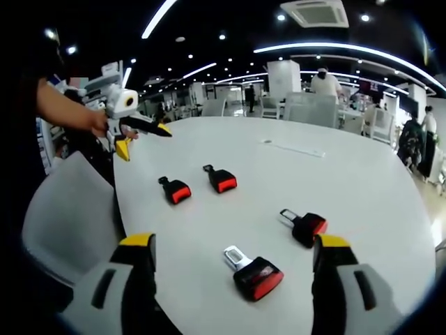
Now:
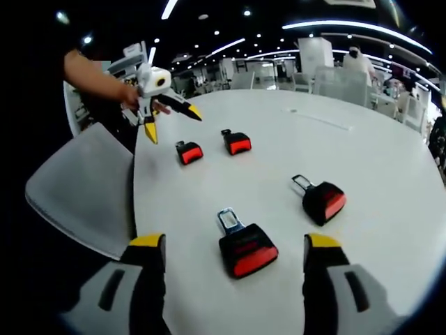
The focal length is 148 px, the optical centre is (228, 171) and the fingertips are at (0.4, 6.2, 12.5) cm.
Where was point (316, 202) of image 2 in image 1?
[304, 230]
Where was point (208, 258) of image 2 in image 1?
[225, 292]
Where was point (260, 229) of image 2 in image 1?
[265, 260]
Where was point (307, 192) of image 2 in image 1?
[295, 224]
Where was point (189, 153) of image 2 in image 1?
[178, 193]
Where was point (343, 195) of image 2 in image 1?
[325, 221]
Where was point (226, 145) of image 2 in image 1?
[211, 182]
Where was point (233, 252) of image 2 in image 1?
[248, 282]
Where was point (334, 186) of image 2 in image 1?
[317, 216]
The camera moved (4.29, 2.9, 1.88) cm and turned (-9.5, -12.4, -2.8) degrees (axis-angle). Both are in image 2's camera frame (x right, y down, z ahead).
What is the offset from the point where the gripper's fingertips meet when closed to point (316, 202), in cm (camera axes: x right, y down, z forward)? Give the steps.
In image 1: (304, 230)
Lens distortion: too large to triangulate
Estimated depth ≈ 14.6 cm
Right of the camera ≈ 10.2 cm
Down from the camera ≈ 3.6 cm
Offset = (right, down, depth) − fingertips = (10.2, 3.6, 14.6) − (0.4, 6.2, 12.5) = (9.8, -2.6, 2.1) cm
Between the fingers? no
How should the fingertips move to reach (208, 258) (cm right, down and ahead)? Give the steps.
In image 1: (225, 292)
Lens distortion: significant, but it mostly cancels in the depth
With the camera's turn undone = (225, 292) rotated by (9.5, 12.4, 2.8) degrees = (251, 257)
Shift in x = 251 − 208 = 43 px
Pixels from centre = 251 − 228 = 23 px
Depth = (focal length × move right − pixels from centre × move ahead) / shift = (148 × 4.29 − 23 × 1.88) / 43 = (634.92 − 43.24) / 43 = 591.68 / 43 = 13.8 cm
Right of the camera ≈ -2.1 cm
Down from the camera ≈ 9.4 cm
Offset = (right, down, depth) − fingertips = (-2.1, 9.4, 13.8) − (0.4, 6.2, 12.5) = (-2.5, 3.2, 1.3) cm
Between the fingers? no
